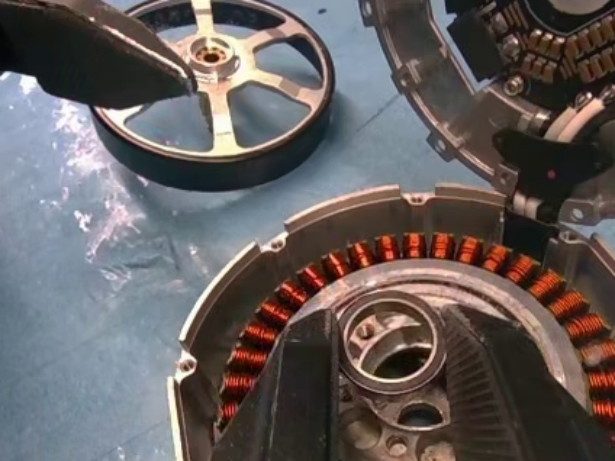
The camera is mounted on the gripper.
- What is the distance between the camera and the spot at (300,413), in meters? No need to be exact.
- Approximately 0.07 meters
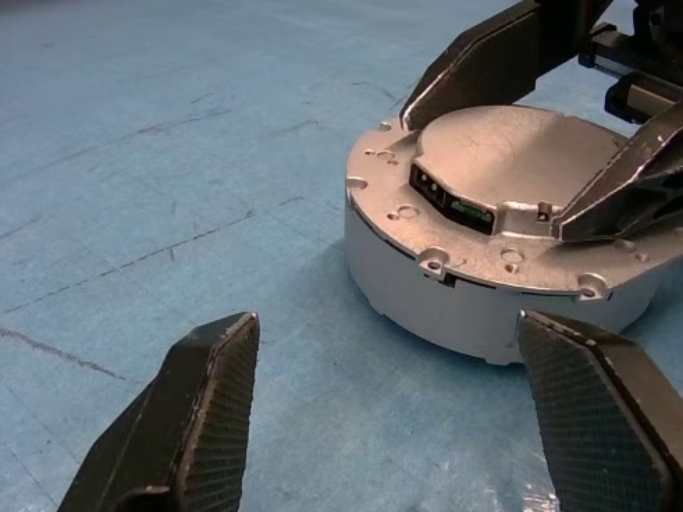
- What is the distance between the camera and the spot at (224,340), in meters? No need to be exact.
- Approximately 0.09 meters
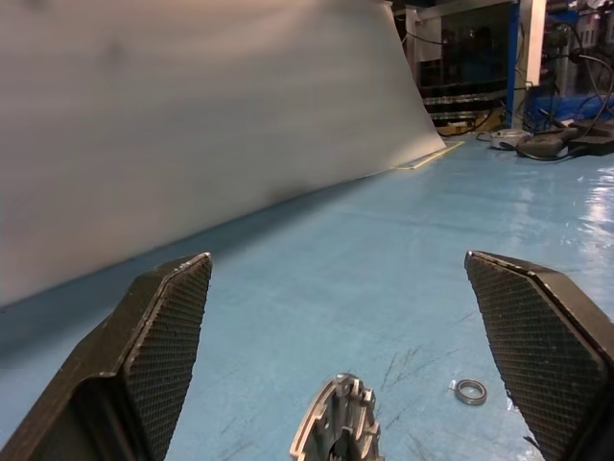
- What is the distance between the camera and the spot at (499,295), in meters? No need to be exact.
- Approximately 0.09 meters
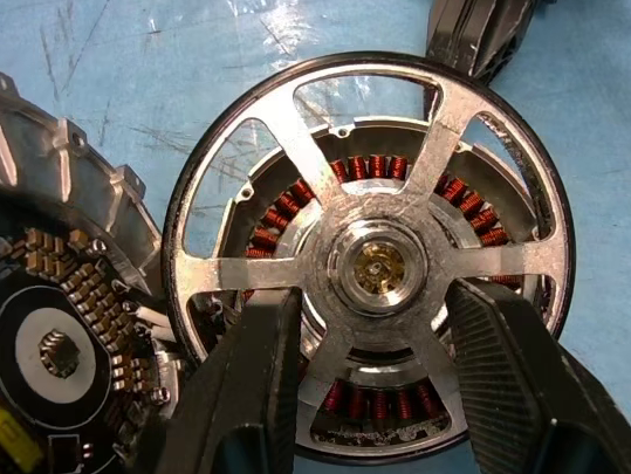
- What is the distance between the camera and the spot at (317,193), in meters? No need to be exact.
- Approximately 0.10 meters
